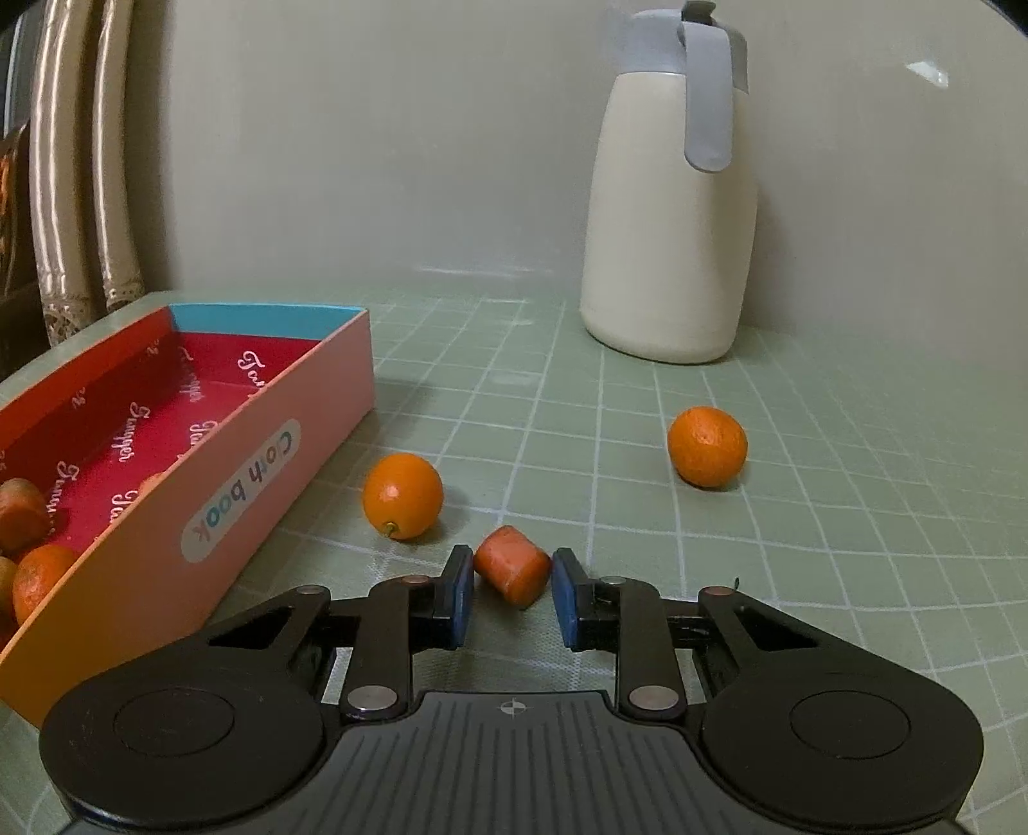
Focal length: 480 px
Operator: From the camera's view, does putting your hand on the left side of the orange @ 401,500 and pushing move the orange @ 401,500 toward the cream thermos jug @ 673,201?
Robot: yes
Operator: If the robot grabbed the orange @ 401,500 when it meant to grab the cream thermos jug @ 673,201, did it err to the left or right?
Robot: left
